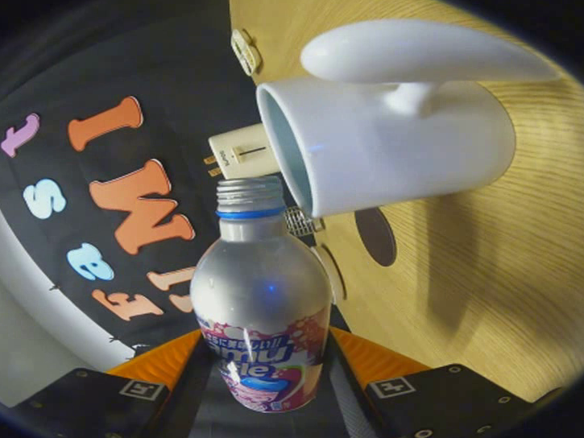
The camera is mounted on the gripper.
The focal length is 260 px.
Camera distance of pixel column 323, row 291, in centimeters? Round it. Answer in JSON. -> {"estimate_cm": 11}
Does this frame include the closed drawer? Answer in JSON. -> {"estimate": false}
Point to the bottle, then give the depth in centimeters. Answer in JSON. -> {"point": [261, 295], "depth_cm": 9}
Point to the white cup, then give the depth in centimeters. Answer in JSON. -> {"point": [381, 142], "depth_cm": 7}
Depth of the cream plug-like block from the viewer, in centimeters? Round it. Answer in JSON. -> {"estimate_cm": 48}
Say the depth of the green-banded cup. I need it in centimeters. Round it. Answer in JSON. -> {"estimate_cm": null}
